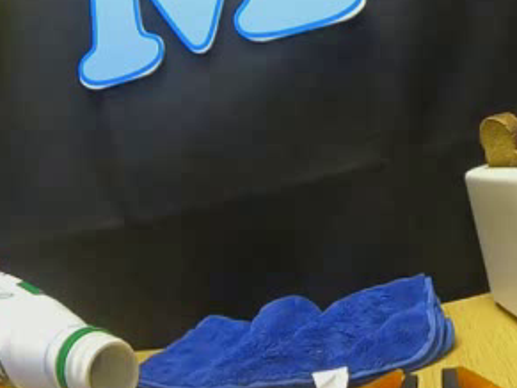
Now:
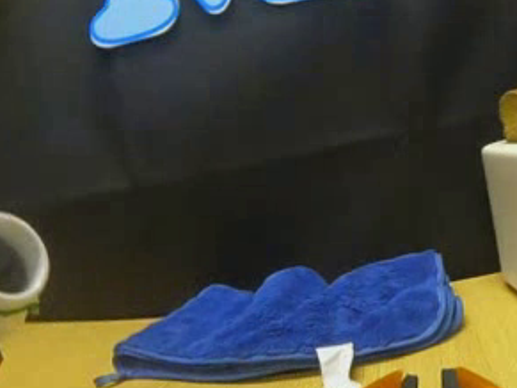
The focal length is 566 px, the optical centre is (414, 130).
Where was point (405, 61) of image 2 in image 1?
[386, 91]
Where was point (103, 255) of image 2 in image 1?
[99, 292]
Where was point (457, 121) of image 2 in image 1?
[440, 148]
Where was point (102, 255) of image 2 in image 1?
[97, 292]
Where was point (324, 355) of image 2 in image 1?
[320, 379]
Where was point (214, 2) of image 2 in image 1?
[198, 42]
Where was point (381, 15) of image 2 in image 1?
[360, 47]
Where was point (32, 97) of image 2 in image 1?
[25, 137]
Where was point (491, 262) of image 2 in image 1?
[479, 283]
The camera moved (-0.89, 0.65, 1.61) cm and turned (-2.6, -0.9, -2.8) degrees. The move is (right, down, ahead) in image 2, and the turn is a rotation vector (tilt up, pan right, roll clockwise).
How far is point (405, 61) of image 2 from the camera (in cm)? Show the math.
Match in image 1: (386, 91)
Lens distortion: too large to triangulate
Estimated depth ≈ 64.9 cm
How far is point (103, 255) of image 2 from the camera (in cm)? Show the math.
Match in image 1: (99, 292)
Lens distortion: too large to triangulate
Estimated depth ≈ 61.2 cm
